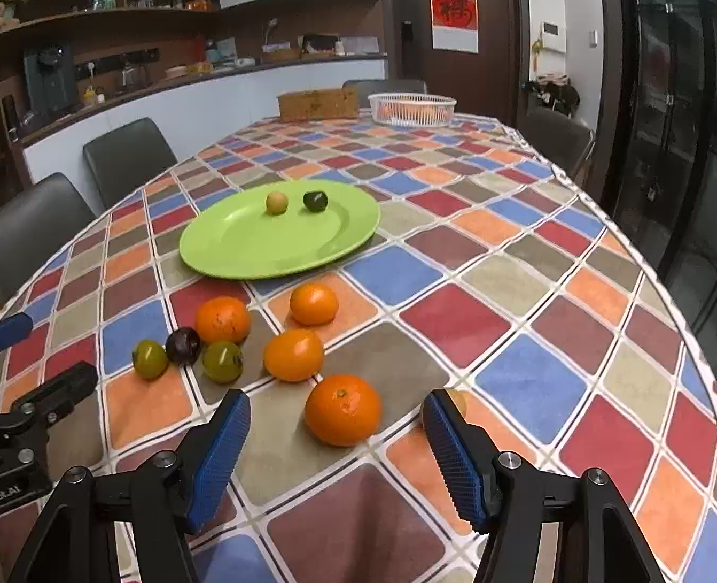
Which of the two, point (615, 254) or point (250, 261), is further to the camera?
point (615, 254)

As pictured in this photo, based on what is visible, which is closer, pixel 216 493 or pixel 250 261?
pixel 216 493

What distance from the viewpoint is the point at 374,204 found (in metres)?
0.358

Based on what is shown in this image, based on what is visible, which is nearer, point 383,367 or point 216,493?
point 216,493

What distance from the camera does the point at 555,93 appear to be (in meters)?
1.496

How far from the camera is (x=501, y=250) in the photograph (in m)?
0.319

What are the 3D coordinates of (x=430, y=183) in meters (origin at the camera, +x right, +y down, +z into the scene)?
(0.108, -0.159, 0.464)

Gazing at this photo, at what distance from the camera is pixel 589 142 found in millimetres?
489

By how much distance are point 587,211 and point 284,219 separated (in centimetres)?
44.6

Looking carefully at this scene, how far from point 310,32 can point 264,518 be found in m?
2.467

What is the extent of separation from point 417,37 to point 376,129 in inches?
69.38

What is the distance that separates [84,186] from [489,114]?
2491 mm

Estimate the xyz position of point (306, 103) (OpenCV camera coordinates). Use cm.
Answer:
(-15.4, -59.9, 91.9)

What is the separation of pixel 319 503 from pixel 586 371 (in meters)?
0.204

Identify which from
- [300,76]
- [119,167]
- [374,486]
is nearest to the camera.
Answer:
[374,486]

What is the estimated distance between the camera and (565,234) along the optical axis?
354mm

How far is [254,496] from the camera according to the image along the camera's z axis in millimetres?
143

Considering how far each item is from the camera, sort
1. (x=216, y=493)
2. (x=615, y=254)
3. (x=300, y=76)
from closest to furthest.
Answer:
(x=216, y=493)
(x=615, y=254)
(x=300, y=76)

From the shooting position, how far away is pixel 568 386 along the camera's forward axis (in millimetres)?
190

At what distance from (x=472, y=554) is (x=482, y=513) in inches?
3.80

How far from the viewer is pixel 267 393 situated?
196 millimetres

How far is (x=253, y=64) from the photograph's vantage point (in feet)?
5.911

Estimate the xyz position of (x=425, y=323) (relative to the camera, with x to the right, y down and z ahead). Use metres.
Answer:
(0.050, 0.023, 0.242)
